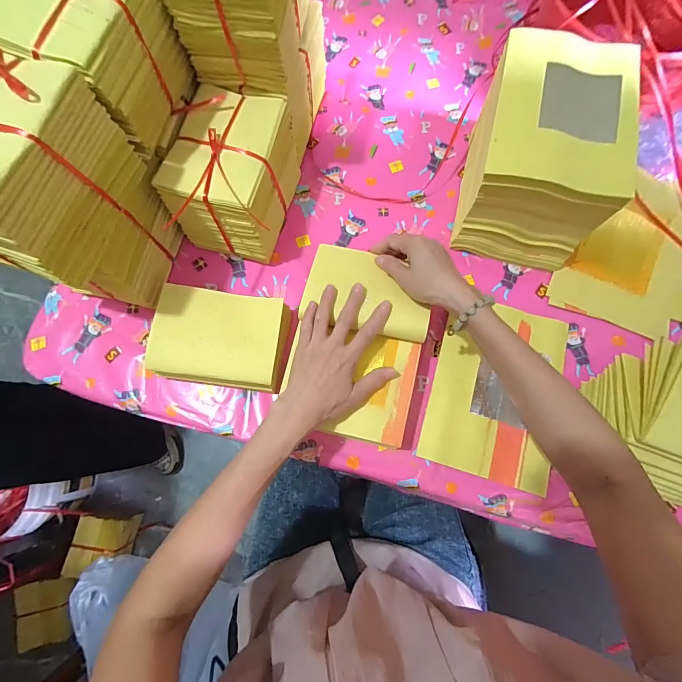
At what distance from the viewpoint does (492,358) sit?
0.37 m

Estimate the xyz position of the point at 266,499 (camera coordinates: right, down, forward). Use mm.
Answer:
(-129, 274, 614)

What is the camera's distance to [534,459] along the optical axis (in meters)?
0.43

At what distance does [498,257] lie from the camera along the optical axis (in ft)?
1.70

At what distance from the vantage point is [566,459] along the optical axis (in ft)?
1.12

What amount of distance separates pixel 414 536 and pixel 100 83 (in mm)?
681

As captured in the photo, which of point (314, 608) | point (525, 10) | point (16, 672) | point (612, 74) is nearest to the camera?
point (314, 608)

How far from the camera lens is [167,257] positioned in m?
0.51

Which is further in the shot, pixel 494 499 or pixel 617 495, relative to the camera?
pixel 494 499

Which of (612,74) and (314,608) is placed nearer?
(314,608)

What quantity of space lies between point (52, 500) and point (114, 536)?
0.639 feet

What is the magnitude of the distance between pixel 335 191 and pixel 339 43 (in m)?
0.30

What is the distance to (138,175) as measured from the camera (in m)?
0.41

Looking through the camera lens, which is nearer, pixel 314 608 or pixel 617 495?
pixel 617 495

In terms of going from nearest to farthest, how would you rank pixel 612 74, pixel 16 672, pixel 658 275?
pixel 612 74 < pixel 658 275 < pixel 16 672

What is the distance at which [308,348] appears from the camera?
0.42 metres

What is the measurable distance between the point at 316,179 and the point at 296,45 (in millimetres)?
166

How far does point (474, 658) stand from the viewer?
9.45 inches

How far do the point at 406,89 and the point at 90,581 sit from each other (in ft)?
3.70

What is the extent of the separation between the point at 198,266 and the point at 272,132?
212 mm

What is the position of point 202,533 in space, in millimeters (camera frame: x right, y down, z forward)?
(-124, 173, 319)

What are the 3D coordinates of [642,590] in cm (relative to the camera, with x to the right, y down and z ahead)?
(21.5, 17.8, 25.4)

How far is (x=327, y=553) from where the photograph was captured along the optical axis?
19.74 inches
